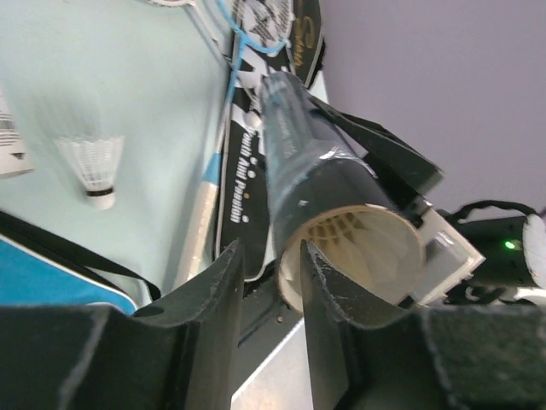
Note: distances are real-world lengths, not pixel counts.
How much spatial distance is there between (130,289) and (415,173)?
0.331m

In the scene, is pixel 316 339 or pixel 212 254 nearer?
pixel 316 339

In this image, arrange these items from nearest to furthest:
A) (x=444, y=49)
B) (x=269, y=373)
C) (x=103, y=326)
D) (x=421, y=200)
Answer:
(x=103, y=326) < (x=421, y=200) < (x=269, y=373) < (x=444, y=49)

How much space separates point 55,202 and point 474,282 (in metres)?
0.397

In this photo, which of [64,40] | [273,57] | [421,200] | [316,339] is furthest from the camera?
[273,57]

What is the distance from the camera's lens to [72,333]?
3.3cm

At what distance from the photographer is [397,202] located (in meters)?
0.250

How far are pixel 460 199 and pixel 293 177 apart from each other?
0.732 meters

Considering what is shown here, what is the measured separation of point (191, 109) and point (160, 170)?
0.349ft

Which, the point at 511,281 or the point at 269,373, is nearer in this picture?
the point at 511,281

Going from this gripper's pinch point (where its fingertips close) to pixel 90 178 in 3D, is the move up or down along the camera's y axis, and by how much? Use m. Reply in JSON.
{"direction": "up", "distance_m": 0.047}

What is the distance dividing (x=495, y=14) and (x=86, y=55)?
28.18 inches

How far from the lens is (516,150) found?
0.683m

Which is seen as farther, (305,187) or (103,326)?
(305,187)

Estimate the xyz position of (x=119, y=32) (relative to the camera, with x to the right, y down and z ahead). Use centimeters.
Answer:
(-18.8, -21.0, 39.6)

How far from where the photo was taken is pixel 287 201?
16.2cm

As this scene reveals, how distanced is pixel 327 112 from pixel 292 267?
159 mm

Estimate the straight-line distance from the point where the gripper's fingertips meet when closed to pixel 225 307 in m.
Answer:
0.052

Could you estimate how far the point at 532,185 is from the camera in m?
0.687

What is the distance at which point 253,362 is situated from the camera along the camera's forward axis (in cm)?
54.4

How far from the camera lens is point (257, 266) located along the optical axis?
0.531m

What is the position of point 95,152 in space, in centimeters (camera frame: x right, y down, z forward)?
(-17.3, -5.3, 31.8)

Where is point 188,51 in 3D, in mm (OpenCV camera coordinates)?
(-126, -225, 478)

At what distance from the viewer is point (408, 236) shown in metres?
0.155

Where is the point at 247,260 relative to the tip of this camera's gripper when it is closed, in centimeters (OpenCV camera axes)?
(-4.2, 6.3, 36.7)

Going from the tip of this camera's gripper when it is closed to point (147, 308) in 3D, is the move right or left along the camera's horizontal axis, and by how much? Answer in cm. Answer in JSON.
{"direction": "left", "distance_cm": 2.8}

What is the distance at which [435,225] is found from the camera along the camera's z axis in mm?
230
